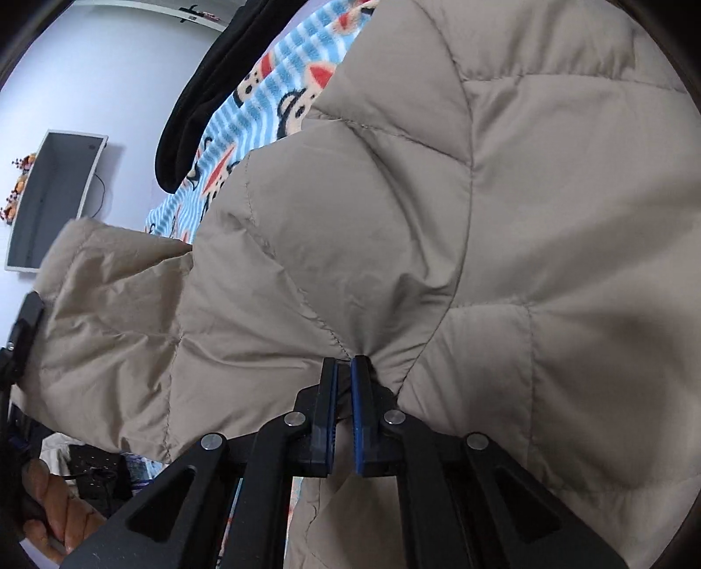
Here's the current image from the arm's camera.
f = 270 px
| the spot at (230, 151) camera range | 217 mm |
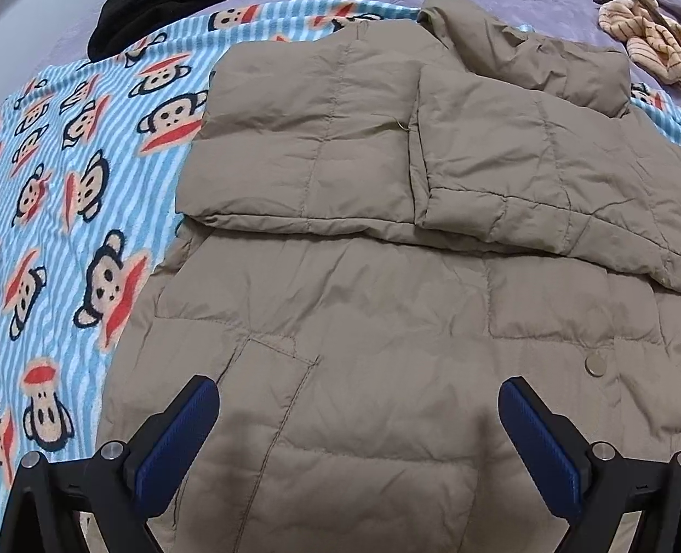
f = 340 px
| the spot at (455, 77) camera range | 204 mm |
